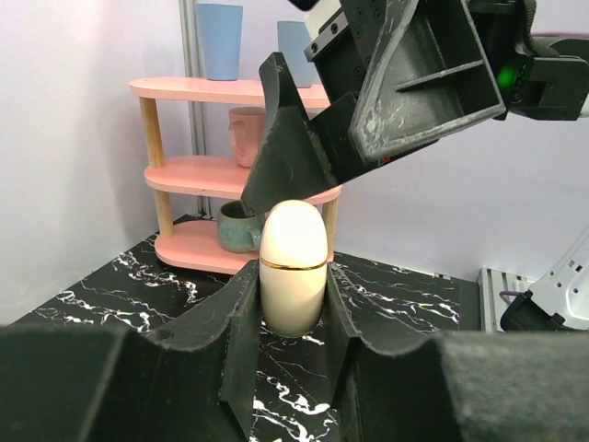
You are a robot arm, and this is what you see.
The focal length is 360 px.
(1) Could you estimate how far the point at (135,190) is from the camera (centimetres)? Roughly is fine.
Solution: 80
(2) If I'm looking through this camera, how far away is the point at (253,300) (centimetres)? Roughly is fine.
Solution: 11
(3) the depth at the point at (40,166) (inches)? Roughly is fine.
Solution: 23
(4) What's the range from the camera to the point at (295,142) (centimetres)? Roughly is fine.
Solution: 23
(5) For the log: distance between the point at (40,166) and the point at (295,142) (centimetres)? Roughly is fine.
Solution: 56
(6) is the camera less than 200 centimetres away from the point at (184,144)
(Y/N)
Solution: Y
